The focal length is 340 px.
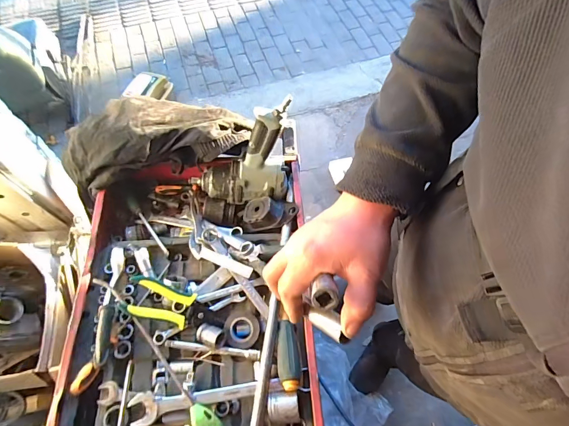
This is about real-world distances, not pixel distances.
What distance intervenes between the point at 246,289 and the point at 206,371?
13.9 centimetres

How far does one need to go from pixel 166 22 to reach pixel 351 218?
7.705 feet

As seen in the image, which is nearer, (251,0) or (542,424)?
(542,424)

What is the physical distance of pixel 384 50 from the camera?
2117mm

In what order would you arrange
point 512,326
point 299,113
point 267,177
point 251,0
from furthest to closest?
point 251,0 → point 299,113 → point 267,177 → point 512,326

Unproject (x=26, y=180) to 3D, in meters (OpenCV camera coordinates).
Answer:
(-0.944, -0.118, 1.249)

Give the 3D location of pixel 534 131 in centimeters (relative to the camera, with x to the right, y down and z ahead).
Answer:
(13.2, -4.3, 18.1)

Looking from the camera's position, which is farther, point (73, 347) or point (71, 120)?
point (71, 120)

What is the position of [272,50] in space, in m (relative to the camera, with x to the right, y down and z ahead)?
(-0.079, -1.025, 2.157)

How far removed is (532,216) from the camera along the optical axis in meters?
0.18

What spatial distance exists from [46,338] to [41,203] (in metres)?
0.54

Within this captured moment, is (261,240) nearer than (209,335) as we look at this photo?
No

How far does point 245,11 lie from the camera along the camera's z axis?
2313 mm

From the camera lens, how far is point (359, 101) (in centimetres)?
182.6

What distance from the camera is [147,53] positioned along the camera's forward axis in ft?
6.69

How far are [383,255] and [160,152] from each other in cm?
44.0

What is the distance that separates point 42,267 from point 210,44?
1633 mm

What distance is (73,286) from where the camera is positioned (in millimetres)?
1124

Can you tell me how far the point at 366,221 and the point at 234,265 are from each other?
30.4 cm

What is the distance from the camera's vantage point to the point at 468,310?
0.29 meters

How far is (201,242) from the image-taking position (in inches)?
23.77

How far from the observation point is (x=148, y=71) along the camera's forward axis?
6.369 feet

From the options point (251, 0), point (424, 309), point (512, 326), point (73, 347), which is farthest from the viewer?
point (251, 0)
